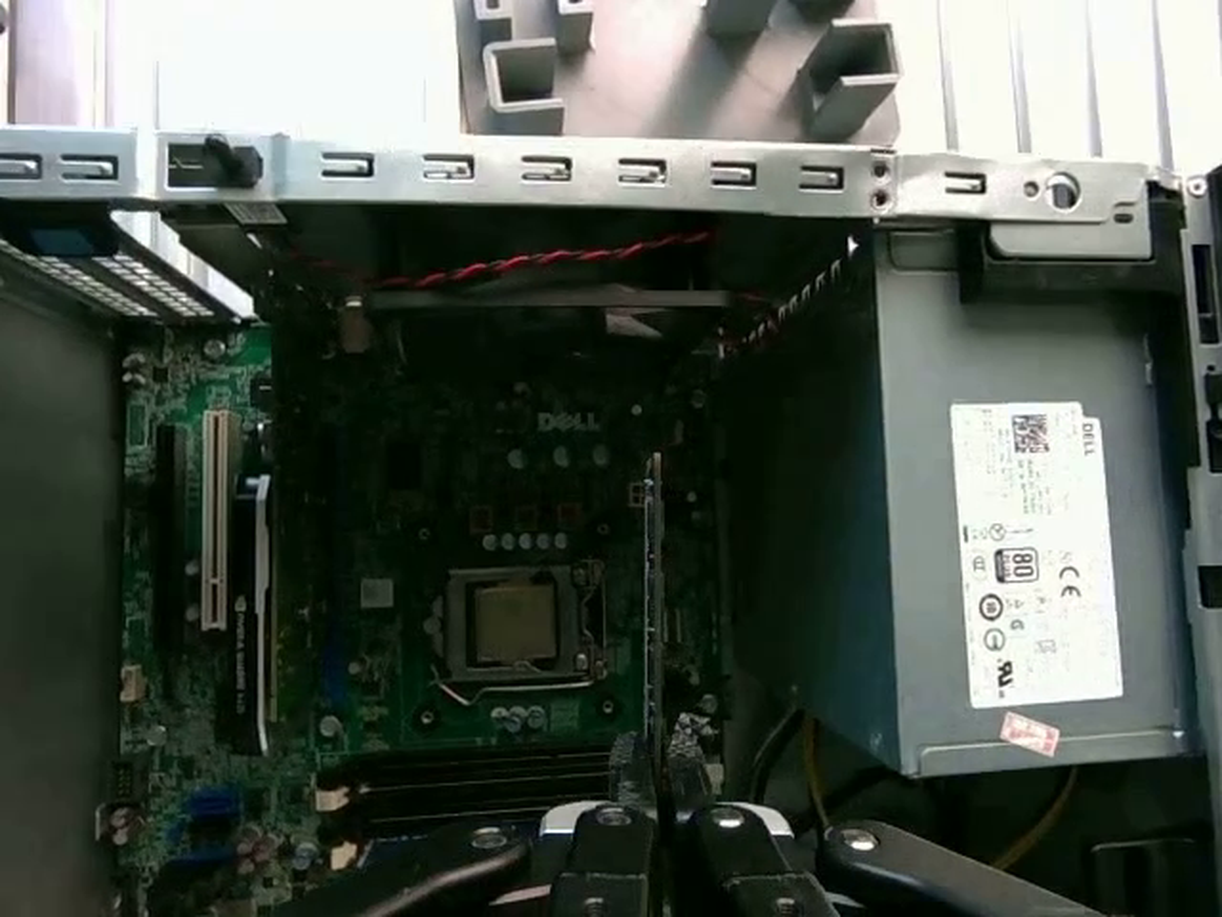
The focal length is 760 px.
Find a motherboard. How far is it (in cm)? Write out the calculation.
Location: (392, 562)
Opposite edges: (125, 616), (722, 616)
Size in pixels = 722 − 125 = 597 px
Real size ≈ 24.5 cm
Distance from the camera = focal length × real size / size in pixels = 760 × 24.5 / 597 = 31.2 cm
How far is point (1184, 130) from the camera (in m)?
0.388
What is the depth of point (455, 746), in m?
0.312
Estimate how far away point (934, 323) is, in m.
0.197
